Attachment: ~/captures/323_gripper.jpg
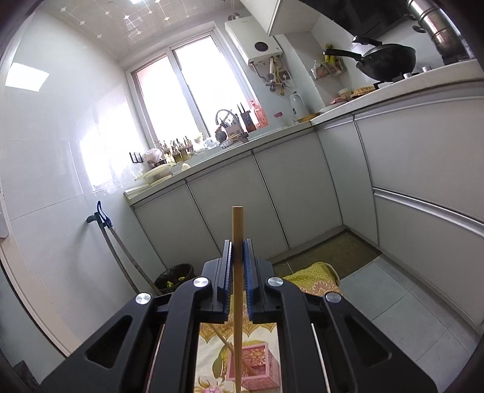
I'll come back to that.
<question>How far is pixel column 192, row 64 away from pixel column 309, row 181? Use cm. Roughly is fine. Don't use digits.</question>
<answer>One hundred sixty-one centimetres.</answer>
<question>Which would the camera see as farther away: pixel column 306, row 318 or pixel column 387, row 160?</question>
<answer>Pixel column 387, row 160.</answer>
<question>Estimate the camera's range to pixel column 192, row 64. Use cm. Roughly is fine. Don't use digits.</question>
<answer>One hundred forty-eight centimetres.</answer>
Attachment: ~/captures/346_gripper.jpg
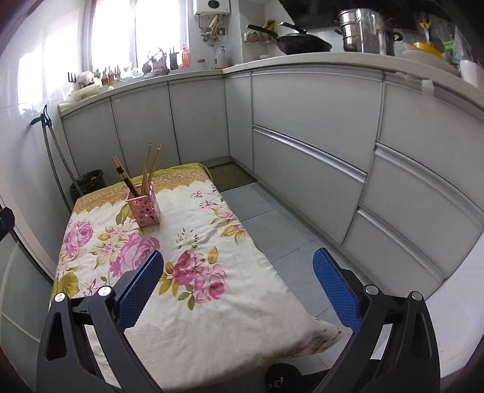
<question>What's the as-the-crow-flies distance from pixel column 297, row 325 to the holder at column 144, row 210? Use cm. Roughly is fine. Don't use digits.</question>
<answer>Forty-six centimetres.</answer>
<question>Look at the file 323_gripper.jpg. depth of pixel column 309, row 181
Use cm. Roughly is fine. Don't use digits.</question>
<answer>One hundred three centimetres.</answer>
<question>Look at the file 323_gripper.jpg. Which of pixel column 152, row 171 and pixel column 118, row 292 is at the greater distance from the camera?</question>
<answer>Pixel column 152, row 171.</answer>
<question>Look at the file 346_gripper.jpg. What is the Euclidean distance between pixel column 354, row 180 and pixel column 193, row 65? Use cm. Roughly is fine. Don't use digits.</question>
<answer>One hundred seventy-one centimetres.</answer>
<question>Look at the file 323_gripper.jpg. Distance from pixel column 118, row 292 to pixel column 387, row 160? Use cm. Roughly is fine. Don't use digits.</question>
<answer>One hundred twenty-two centimetres.</answer>
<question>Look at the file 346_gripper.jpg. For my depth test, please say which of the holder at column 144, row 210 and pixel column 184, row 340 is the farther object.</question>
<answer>The holder at column 144, row 210.</answer>
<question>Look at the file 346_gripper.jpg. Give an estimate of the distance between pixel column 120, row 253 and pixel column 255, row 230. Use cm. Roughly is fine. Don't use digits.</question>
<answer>Sixty-four centimetres.</answer>
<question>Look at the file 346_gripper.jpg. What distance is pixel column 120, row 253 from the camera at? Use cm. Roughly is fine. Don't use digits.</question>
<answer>Forty-one centimetres.</answer>
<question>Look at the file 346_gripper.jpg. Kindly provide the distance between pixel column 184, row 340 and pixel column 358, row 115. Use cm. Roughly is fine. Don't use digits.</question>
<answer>Seventy centimetres.</answer>
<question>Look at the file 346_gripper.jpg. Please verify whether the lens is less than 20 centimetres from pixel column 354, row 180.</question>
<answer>No.</answer>
